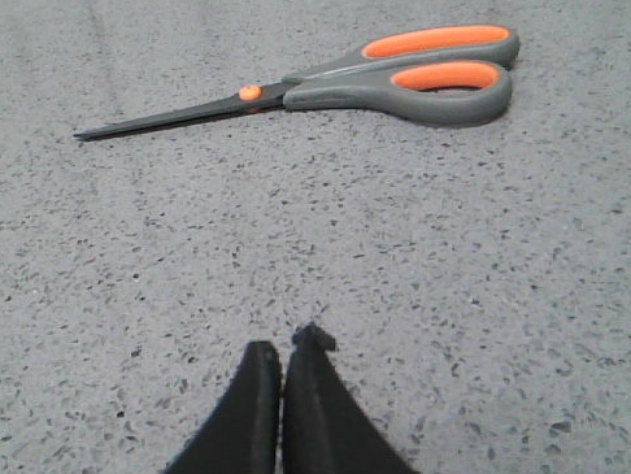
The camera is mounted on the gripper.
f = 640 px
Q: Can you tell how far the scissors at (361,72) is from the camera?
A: Somewhere near 28.9 centimetres.
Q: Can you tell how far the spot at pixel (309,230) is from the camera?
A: Somewhere near 21.4 centimetres.
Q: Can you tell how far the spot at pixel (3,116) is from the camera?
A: Somewhere near 31.4 centimetres.
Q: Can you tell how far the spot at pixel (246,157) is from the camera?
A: Somewhere near 25.6 centimetres.
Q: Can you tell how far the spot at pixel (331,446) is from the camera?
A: Somewhere near 8.1 centimetres.
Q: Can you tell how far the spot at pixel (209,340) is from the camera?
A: Somewhere near 18.1 centimetres.
